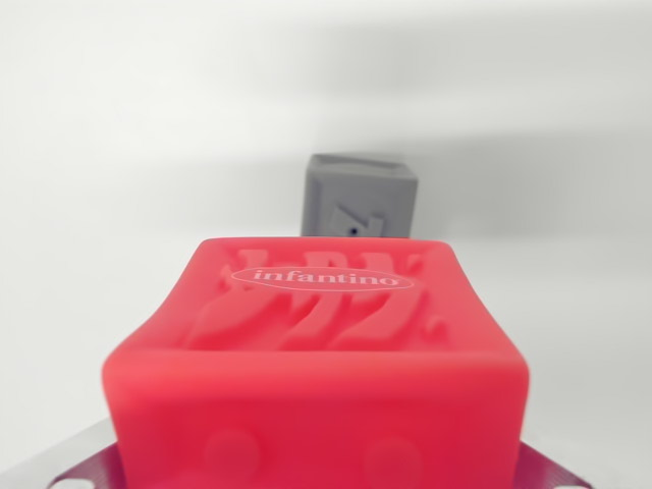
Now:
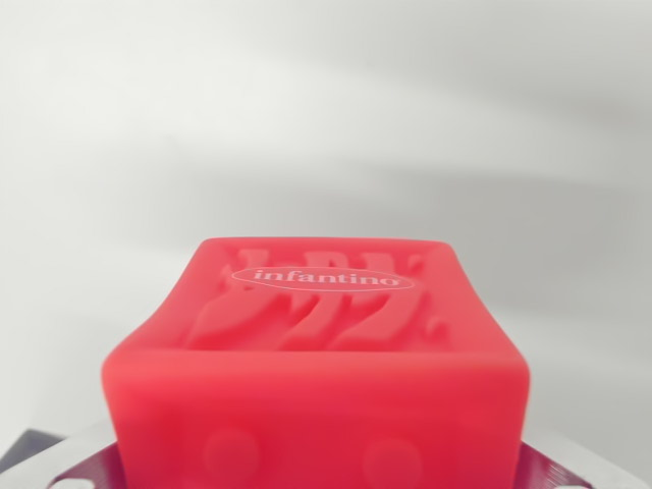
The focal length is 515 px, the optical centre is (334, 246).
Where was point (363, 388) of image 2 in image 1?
moved
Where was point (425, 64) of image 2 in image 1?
out of view
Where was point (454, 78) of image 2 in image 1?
out of view
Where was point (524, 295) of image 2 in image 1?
out of view
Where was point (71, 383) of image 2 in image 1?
[344, 95]
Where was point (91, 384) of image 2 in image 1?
[360, 91]
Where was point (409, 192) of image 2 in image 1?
out of view
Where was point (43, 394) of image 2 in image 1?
[323, 113]
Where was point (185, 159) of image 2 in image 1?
out of view
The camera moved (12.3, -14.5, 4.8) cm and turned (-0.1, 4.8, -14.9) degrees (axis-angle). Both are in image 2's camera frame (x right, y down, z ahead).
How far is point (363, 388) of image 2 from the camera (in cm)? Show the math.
Match in image 1: it moved, so can't triangulate
Estimated depth ≈ 6.9 cm
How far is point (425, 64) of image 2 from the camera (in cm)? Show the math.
Match in image 1: out of view, so can't triangulate
Estimated depth ≈ 19.7 cm
